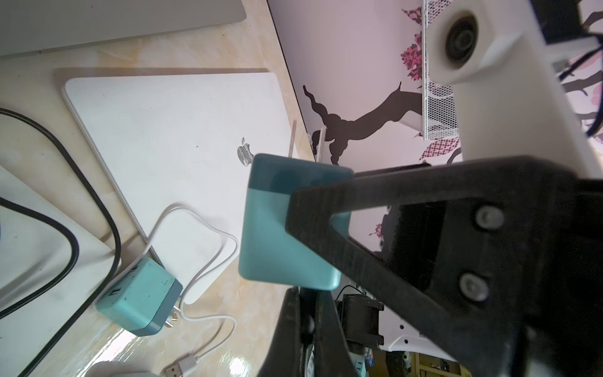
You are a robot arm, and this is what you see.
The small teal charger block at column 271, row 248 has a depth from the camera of 8.1 cm.
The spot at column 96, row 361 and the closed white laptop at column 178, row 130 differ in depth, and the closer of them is the spot at column 96, row 361.
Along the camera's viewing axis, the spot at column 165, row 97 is 22.1 cm out.
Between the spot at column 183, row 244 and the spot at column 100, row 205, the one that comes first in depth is the spot at column 100, row 205.
